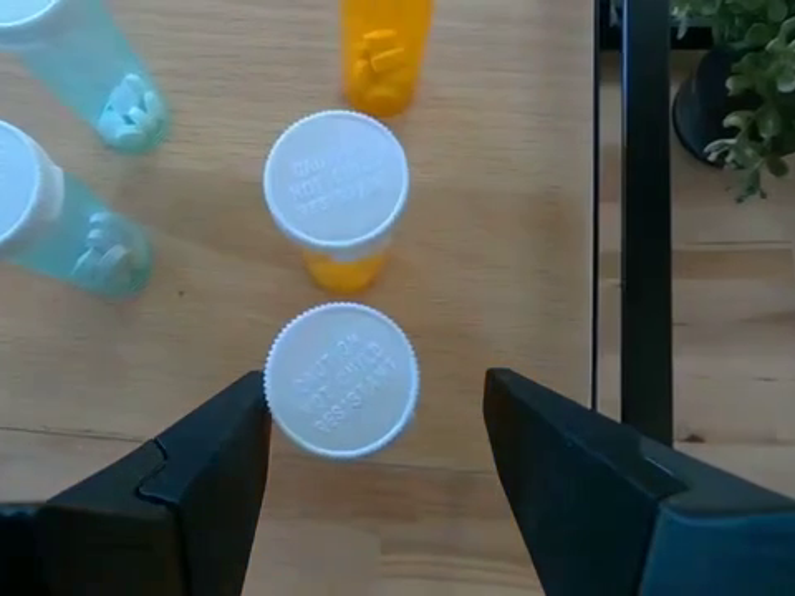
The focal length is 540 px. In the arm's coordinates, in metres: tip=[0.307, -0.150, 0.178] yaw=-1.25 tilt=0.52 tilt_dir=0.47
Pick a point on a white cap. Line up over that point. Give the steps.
White cap: pixel (342, 363)
Where the gripper would land: (386, 390)
Gap right in the image ≈ -0.008 m
Gap up in the image ≈ 0.005 m
Image right, in the arm's axes = (cos(yaw), sin(yaw)) = (cos(-1.25), sin(-1.25)) = (0.315, -0.949)
Image up, in the arm's axes = (-sin(yaw), cos(yaw)) = (0.949, 0.315)
Move = gap right × image right + gap up × image up = -0.008 × (0.315, -0.949) + 0.005 × (0.949, 0.315) = (0.002, 0.009) m
Goal = tip + move = (0.307, -0.150) + (0.002, 0.009) = (0.309, -0.141) m
Distance to move = √(0.002² + 0.009²) = 0.009 m
Already lined up (within 0.02 m)? 0.009 < 0.02, so yes
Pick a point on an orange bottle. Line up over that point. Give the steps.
Orange bottle: pixel (385, 25)
Where the gripper would land: (386, 390)
Gap right in the image ≈ 0.000 m
Gap up in the image ≈ 0.086 m
Image right, in the arm's axes = (cos(yaw), sin(yaw)) = (cos(-1.25), sin(-1.25)) = (0.315, -0.949)
Image up, in the arm's axes = (-sin(yaw), cos(yaw)) = (0.949, 0.315)
Move = gap right × image right + gap up × image up = 0.000 × (0.315, -0.949) + 0.086 × (0.949, 0.315) = (0.082, 0.027) m
Goal = tip + move = (0.307, -0.150) + (0.082, 0.027) = (0.389, -0.123) m
Distance to move = √(0.082² + 0.027²) = 0.086 m
Already lined up (within 0.02 m)? 0.086 ≥ 0.02, so no
